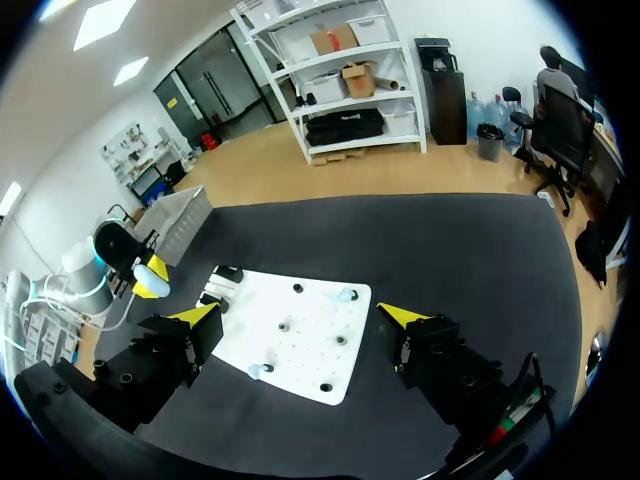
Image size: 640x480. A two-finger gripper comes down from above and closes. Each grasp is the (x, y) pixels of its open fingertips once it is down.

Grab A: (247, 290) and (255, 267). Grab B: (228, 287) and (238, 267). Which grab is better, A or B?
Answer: B

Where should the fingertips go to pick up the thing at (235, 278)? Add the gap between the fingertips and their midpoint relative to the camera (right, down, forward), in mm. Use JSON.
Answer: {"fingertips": [[230, 294], [240, 263]], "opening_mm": 65, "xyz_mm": [-127, 79, 359]}

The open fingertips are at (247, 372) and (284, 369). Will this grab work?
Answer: Yes

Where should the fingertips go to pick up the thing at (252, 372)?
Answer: [[248, 380], [284, 362]]

